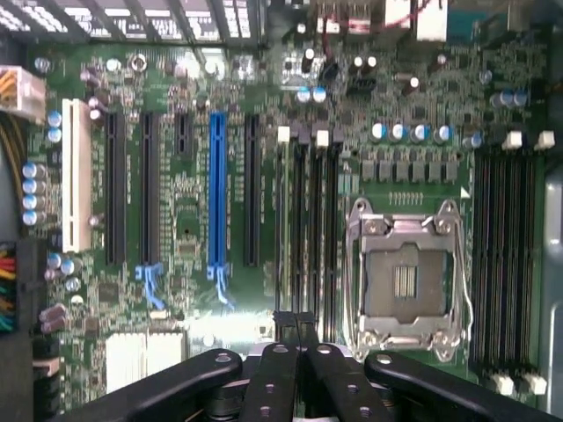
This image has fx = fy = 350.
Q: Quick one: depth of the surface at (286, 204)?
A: Roughly 8.4 inches from the viewpoint.
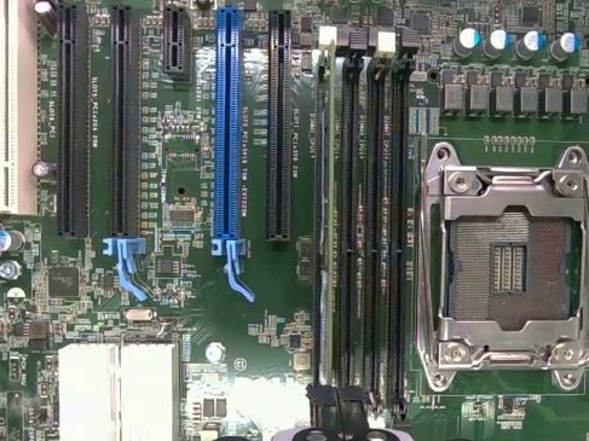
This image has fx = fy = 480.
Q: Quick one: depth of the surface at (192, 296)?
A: Roughly 7.7 inches from the viewpoint.
